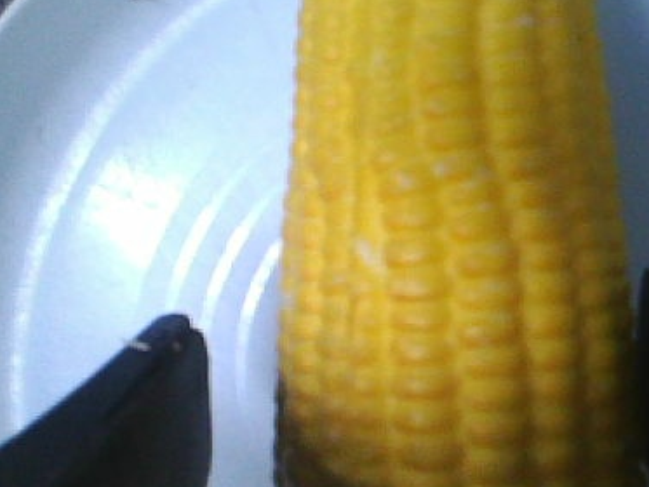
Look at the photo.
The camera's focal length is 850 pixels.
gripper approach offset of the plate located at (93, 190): 40 millimetres
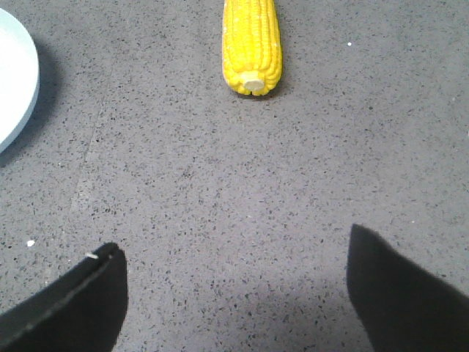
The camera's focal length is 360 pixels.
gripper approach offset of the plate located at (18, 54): 259 millimetres
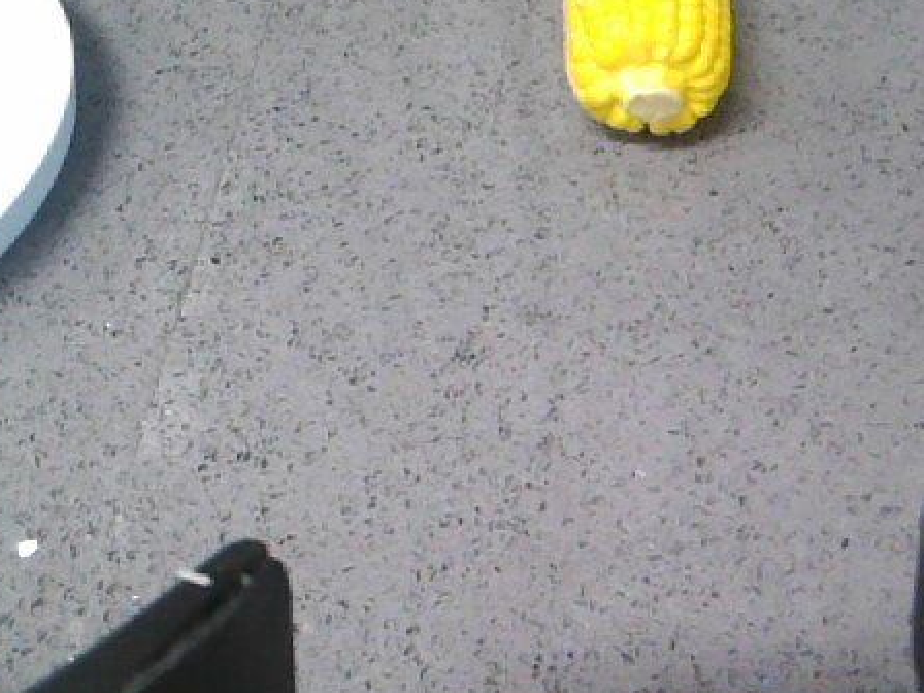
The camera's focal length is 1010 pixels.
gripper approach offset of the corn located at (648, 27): 207 millimetres
